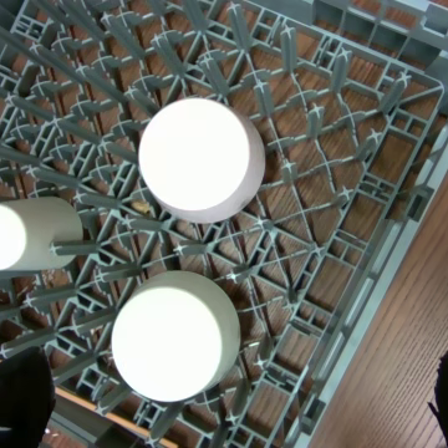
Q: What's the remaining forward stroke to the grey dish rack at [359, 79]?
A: 37.2 centimetres.
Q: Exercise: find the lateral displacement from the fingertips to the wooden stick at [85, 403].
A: 16.5 centimetres to the left.
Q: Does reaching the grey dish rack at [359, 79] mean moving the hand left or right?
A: Right.
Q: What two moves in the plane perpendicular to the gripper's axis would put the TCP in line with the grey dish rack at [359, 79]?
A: 11.8 centimetres to the right / 3.3 centimetres up.
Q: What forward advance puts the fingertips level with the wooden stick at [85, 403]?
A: 22.8 centimetres.
